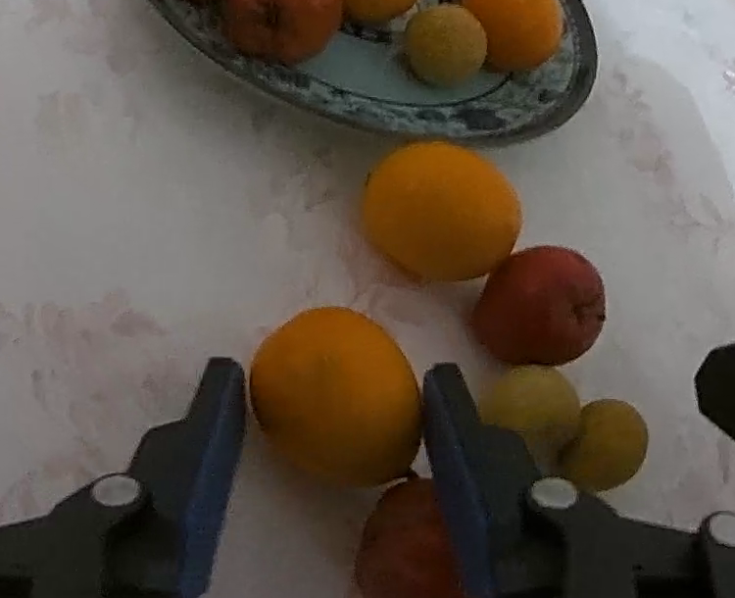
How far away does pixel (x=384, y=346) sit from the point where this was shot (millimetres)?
116 mm
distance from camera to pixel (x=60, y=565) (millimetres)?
63 mm
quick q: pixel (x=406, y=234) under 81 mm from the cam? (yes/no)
no
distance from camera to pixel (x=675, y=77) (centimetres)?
25.1 cm
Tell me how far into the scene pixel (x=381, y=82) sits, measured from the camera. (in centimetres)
17.4 cm
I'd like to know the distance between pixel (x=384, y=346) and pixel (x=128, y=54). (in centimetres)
11.4 cm
